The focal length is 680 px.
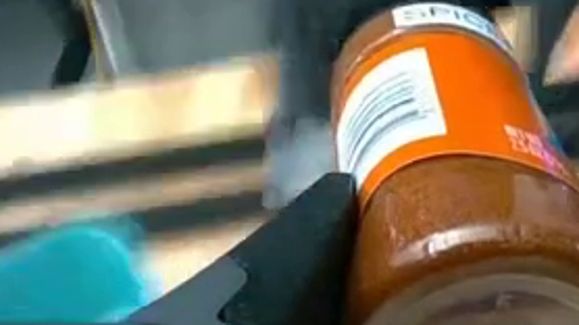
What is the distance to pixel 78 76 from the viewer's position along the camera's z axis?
2.162m

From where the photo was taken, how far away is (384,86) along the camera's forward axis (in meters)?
0.116

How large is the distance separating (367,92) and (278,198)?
1.156ft

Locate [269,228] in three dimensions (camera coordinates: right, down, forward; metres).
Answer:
(-0.002, 0.008, 0.085)

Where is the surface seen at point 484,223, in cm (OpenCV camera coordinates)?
(2.3, 0.7, 8.0)

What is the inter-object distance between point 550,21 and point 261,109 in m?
0.411

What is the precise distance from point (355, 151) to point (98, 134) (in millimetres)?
509

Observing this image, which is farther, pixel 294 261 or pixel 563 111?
pixel 563 111

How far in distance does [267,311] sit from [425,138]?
0.042 m

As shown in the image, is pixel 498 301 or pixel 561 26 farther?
pixel 561 26

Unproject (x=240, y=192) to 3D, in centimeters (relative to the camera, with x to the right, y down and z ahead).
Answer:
(-3.2, 2.0, 49.0)

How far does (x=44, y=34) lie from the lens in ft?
7.704

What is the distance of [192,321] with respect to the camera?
6.4 cm

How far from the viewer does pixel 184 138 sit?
0.561 metres

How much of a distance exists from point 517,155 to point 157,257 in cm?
42.1

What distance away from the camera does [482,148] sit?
0.093 m

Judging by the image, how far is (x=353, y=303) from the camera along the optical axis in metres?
0.085

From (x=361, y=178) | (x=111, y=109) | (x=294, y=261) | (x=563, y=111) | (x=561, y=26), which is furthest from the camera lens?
(x=111, y=109)

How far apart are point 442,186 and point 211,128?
1.587ft

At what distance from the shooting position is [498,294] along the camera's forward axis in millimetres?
79

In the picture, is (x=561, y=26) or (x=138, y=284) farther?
(x=138, y=284)

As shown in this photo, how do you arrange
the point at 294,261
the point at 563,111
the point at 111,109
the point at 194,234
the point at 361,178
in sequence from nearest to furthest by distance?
the point at 294,261 → the point at 361,178 → the point at 563,111 → the point at 194,234 → the point at 111,109

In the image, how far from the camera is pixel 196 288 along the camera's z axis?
0.233ft
